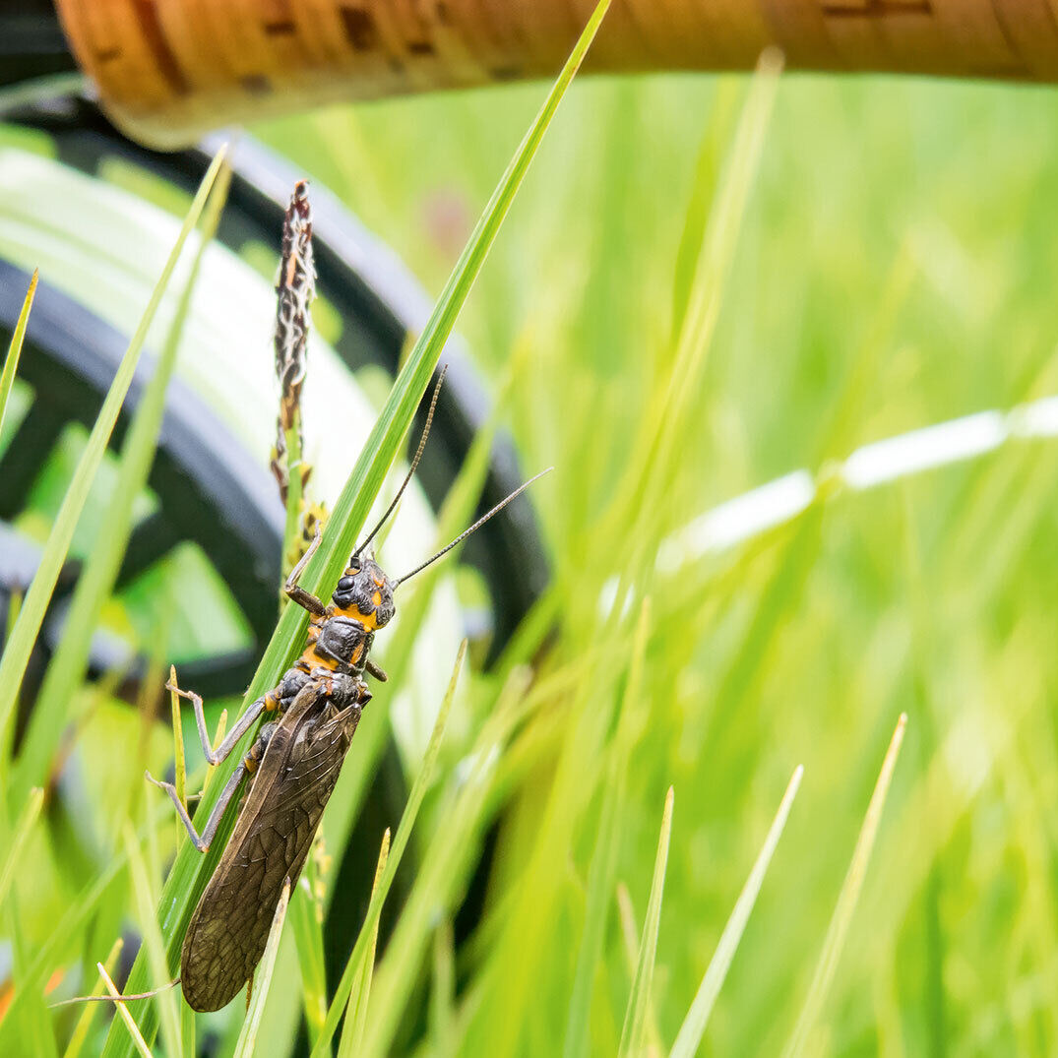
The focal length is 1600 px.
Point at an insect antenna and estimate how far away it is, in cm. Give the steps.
Pixel: (412, 466)
Edges: (356, 562), (449, 365)
Apparent size = √((449 − 356)² + (562 − 365)²) = 218 px
Real size ≈ 1.7 cm
Distance = focal length × real size / apparent size = 1600 × 1.7 / 218 = 12.5 cm
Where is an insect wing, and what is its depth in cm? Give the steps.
Pixel: (266, 850)
Edges: (197, 1010), (326, 704)
Apparent size = √((326 − 197)² + (1010 − 704)²) = 332 px
Real size ≈ 2.7 cm
Distance = focal length × real size / apparent size = 1600 × 2.7 / 332 = 13.0 cm
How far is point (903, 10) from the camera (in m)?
0.13
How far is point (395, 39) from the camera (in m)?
0.14
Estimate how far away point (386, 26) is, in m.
0.14
